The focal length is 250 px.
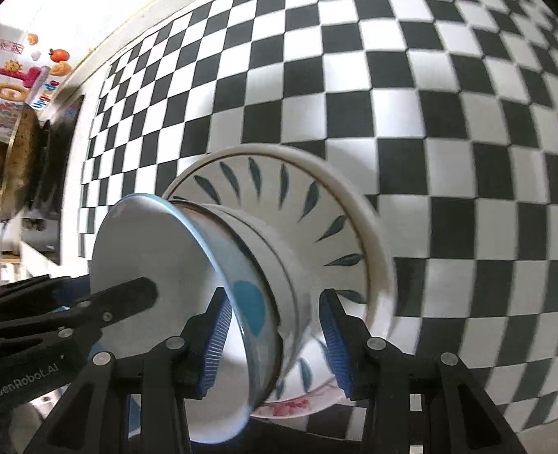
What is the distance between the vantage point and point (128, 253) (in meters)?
0.124

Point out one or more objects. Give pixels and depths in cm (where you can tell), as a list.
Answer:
- top bowl (161,263): 14.0 cm
- metal pan (17,165)

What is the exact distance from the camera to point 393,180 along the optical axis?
6.64 inches

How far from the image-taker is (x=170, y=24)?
0.289 metres

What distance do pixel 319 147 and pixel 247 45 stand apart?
15.3cm

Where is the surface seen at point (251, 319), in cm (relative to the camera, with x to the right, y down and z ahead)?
(-0.8, 2.8, 7.2)

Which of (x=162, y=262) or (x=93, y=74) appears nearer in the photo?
(x=162, y=262)

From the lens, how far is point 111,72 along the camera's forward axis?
35.6 cm

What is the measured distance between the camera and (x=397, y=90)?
0.167m

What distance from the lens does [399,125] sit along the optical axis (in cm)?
16.7

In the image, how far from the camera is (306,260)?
16.9 centimetres

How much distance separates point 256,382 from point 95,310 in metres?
0.089

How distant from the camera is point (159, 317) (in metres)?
0.143

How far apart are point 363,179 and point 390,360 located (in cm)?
13.8

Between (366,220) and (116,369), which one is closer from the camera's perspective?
(116,369)

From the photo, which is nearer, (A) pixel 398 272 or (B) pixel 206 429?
(B) pixel 206 429

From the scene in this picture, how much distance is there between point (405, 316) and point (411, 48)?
0.223 m

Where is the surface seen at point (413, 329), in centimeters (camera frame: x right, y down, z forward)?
(9.9, 7.5, 15.7)
